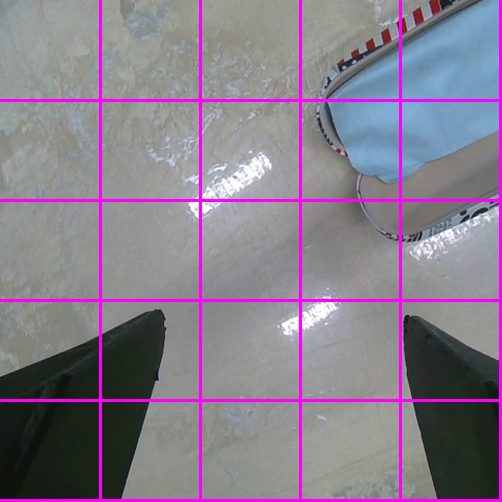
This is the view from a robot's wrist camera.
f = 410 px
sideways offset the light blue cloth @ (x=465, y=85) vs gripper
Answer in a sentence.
That's 9 centimetres right.
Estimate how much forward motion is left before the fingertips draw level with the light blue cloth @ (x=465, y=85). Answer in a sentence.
It's 13 centimetres.
